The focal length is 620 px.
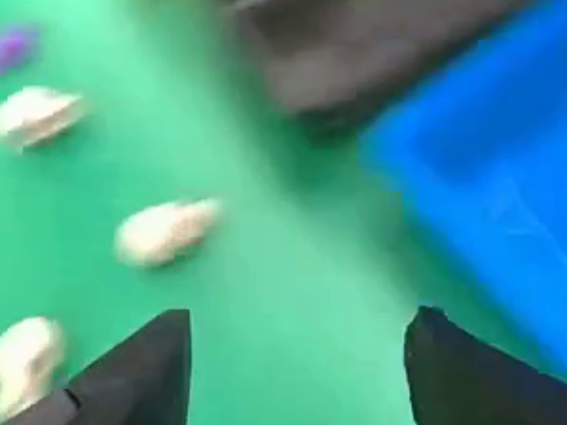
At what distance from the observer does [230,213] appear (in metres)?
0.246

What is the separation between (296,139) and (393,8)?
0.076 metres

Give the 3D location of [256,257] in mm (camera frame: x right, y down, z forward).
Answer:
(-11, 17, 237)

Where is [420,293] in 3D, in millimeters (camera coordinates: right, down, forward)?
(49, 29, 224)

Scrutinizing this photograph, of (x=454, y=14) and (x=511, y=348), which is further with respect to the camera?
(x=454, y=14)

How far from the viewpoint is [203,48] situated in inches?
11.19

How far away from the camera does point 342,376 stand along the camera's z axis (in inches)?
8.43

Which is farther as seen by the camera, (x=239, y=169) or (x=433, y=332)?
(x=239, y=169)

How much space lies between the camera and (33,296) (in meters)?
0.240

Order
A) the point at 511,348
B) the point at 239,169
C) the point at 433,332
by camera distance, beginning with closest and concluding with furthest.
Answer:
the point at 433,332 < the point at 511,348 < the point at 239,169

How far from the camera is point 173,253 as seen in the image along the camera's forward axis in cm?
23.4

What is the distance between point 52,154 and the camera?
26.8 cm

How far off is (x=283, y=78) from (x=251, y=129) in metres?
0.028

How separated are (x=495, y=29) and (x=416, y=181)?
11.0cm

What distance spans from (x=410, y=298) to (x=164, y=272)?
0.094 m

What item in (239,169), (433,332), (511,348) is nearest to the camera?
(433,332)

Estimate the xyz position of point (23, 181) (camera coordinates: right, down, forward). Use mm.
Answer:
(-115, -14, 264)

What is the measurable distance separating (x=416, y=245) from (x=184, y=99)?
0.119 meters

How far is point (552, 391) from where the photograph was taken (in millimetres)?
75

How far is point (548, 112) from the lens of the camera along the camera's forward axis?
8.95 inches

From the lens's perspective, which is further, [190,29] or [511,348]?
[190,29]

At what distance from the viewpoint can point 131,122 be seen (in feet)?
0.888

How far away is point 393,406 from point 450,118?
0.316 feet
